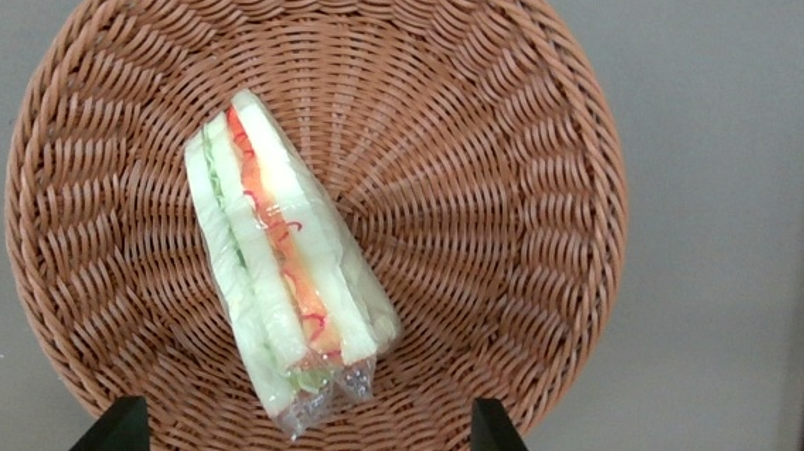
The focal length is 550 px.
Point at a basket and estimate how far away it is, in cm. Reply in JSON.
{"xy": [428, 85], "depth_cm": 28.3}
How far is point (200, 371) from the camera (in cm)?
31.6
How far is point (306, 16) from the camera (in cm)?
27.8
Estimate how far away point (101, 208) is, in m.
0.289
